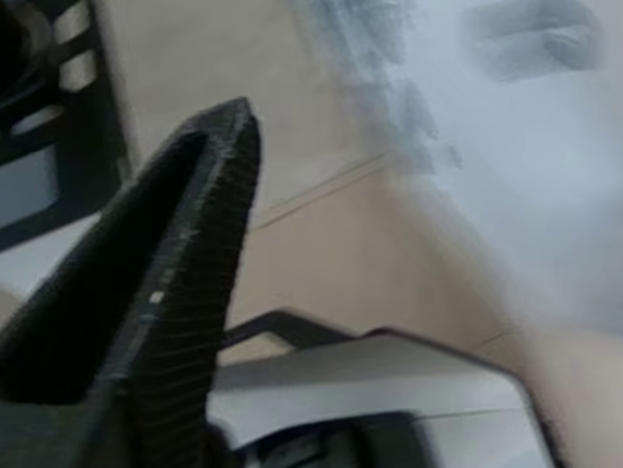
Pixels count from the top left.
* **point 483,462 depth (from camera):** 81.4 cm.
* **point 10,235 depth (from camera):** 63.2 cm.
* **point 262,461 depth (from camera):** 94.6 cm.
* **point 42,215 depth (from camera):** 63.1 cm.
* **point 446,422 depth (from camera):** 84.6 cm.
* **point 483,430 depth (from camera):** 82.7 cm.
